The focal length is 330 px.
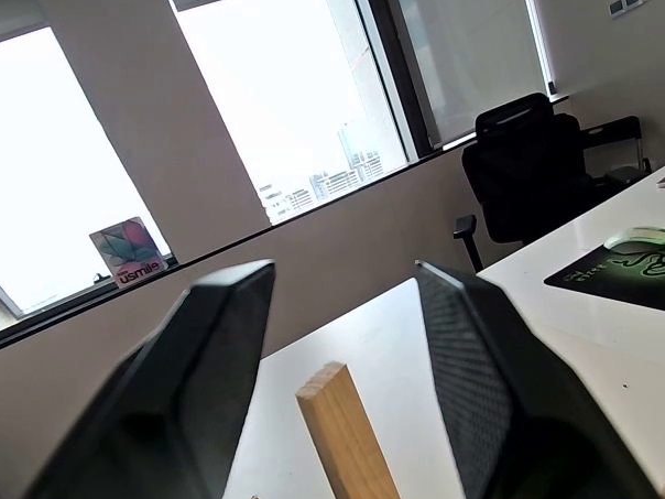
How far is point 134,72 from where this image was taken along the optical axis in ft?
5.135

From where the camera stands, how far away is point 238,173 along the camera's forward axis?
5.714 feet

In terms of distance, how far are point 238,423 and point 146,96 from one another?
1.883 metres

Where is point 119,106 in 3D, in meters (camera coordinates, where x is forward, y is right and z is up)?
(1.561, -0.971, 0.650)

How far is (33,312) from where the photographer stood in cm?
171.0

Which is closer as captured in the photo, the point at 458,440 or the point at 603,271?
the point at 458,440

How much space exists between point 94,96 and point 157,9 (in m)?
0.494

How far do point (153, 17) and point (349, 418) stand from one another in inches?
77.56

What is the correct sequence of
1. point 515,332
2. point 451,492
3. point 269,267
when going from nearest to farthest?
point 515,332, point 269,267, point 451,492

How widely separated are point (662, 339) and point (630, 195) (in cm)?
67.7

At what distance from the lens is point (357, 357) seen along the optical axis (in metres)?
0.684

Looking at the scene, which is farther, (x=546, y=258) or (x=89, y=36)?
(x=89, y=36)

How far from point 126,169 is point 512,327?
186.4cm

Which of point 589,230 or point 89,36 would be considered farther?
point 89,36

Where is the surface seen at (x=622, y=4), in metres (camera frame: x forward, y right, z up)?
(1.724, 1.521, 1.284)

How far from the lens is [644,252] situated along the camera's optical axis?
2.106 ft

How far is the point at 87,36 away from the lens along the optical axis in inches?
58.92

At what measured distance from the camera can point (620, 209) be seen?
857 mm

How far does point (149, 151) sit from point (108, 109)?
232mm

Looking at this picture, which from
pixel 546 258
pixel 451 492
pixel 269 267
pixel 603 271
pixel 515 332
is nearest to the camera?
pixel 515 332

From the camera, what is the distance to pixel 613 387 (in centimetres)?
39.7

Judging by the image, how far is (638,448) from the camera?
32.0 centimetres

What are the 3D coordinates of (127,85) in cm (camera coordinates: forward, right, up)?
(156.3, -93.6, 74.6)
